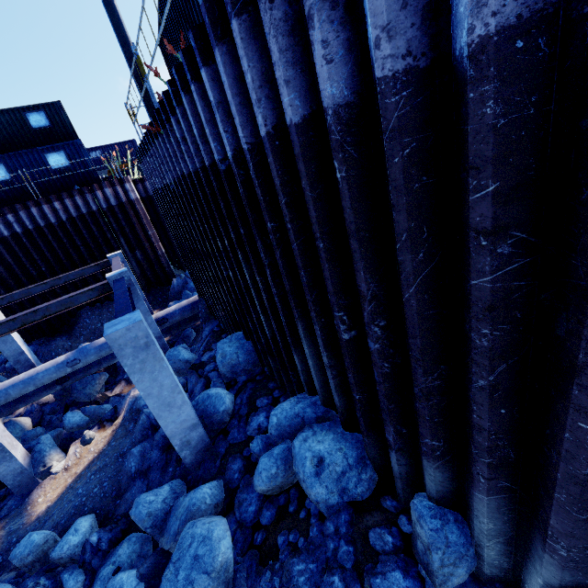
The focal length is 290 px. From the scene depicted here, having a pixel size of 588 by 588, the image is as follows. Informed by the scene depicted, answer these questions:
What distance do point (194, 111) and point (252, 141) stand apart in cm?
164

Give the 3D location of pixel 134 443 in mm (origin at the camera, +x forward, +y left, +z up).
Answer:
(7965, 4318, -4045)

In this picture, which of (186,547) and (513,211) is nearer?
(513,211)

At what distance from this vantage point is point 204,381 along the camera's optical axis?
787 centimetres

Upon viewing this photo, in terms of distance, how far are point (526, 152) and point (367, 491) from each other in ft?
14.2

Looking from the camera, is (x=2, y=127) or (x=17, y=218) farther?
(x=2, y=127)

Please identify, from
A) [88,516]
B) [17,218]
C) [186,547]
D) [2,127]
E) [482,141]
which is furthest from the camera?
[2,127]

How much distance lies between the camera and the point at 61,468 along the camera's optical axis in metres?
9.05

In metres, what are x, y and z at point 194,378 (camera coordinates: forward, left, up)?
(8.57, 2.91, -2.48)

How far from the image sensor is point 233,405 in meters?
6.82

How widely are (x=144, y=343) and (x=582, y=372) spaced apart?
538 centimetres

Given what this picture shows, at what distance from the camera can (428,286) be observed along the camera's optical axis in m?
2.04

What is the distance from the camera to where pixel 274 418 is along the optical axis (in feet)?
16.6

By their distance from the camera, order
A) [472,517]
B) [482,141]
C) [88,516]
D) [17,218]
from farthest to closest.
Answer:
1. [17,218]
2. [88,516]
3. [472,517]
4. [482,141]

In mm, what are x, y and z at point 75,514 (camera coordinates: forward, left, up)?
(6855, 5088, -5152)

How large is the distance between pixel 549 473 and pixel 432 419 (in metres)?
0.84

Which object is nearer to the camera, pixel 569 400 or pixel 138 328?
pixel 569 400

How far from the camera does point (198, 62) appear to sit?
3283 mm

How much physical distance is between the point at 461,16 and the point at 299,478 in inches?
191

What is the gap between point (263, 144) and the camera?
3.15 metres

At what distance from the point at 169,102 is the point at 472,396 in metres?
5.76

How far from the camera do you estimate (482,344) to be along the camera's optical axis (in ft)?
5.90

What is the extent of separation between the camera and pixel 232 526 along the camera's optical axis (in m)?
4.77
